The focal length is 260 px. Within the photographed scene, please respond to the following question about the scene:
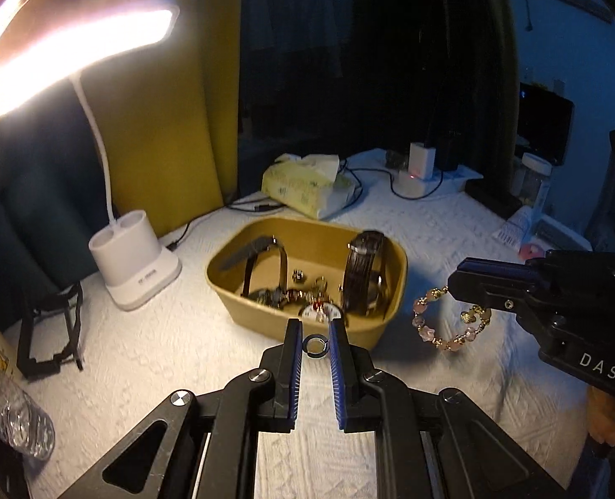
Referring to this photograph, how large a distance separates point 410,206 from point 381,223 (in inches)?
3.12

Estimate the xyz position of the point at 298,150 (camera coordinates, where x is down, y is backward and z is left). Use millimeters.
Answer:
(-209, -516, 19)

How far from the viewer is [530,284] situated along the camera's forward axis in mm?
90

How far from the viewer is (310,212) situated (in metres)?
0.350

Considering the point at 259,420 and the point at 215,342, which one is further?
the point at 215,342

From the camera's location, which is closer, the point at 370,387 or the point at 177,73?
the point at 370,387

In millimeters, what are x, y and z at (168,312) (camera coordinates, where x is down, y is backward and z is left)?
(67, -242, 150)

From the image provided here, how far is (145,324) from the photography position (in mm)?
227

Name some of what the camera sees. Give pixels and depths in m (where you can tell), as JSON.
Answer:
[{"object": "small dark metal ring", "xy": [314, 345]}, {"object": "white cloth", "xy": [159, 344], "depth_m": 0.209}, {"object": "tan bin", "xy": [251, 303], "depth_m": 0.178}]

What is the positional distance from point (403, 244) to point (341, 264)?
97 mm

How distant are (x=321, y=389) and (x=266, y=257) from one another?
163mm

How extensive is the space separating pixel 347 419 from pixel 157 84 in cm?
36.8

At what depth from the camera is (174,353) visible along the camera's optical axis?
0.661 feet

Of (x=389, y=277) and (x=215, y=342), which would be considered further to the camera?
(x=389, y=277)

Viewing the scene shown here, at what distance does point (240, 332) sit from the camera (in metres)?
0.222

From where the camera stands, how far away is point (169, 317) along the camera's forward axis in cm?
23.7

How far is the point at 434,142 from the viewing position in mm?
399

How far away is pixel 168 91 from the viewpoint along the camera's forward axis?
0.812 feet
